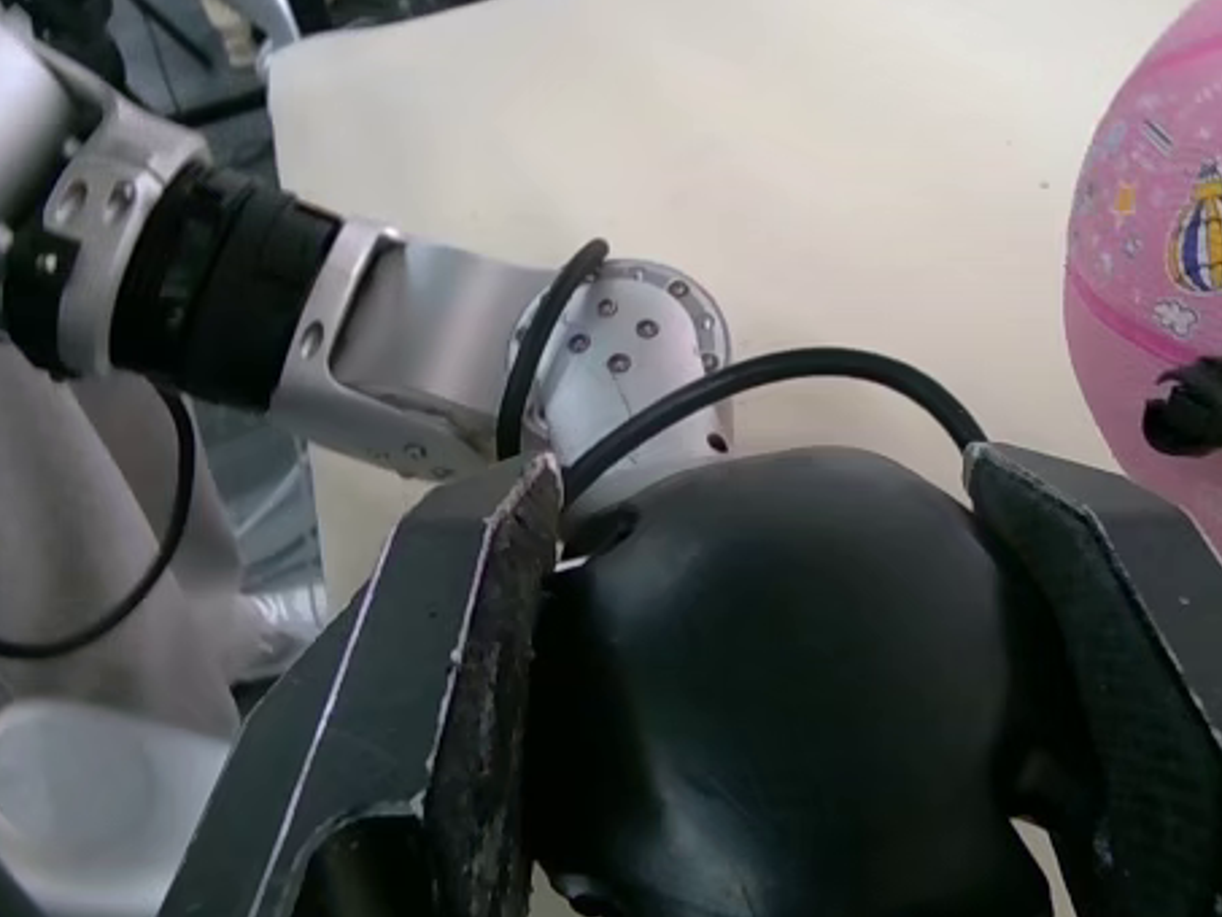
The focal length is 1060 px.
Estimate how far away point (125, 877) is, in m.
0.368
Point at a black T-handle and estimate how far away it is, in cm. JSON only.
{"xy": [780, 724], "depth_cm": 7.2}
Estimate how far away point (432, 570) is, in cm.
7.4
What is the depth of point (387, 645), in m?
0.067
